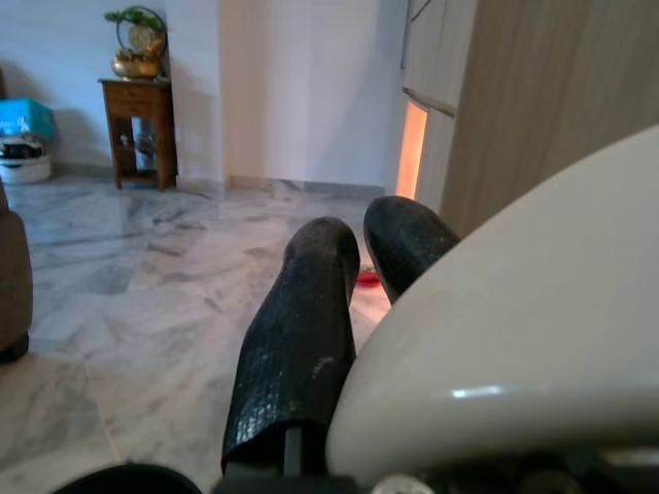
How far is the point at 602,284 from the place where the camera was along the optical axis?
6.1 centimetres

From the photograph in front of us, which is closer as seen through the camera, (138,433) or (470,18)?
(470,18)

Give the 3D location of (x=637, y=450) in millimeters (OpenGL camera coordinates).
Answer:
(45, -30, -61)

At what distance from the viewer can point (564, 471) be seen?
66 millimetres

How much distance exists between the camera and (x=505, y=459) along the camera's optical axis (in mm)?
69

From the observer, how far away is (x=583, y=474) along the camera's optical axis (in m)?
0.065

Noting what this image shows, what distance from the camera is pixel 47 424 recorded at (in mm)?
1045

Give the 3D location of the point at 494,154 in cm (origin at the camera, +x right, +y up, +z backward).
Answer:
(33.3, 17.7, -83.8)

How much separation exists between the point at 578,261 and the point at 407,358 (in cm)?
3.4

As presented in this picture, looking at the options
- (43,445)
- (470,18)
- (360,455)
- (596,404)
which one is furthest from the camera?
(43,445)

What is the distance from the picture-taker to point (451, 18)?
1.004m

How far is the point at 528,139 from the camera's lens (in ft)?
2.686

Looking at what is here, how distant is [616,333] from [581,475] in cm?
2.6

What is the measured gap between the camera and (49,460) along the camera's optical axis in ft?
3.091

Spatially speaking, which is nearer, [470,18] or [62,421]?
[470,18]

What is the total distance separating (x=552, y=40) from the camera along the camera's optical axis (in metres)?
0.757

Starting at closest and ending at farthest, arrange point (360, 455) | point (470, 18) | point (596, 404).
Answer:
point (596, 404) → point (360, 455) → point (470, 18)

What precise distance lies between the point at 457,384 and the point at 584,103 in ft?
2.948

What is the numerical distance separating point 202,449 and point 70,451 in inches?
11.79

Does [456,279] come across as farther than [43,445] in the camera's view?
No

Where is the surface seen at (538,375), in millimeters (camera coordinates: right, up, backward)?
(31, -20, -62)

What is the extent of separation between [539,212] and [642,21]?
0.916 meters

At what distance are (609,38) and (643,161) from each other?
88.6cm
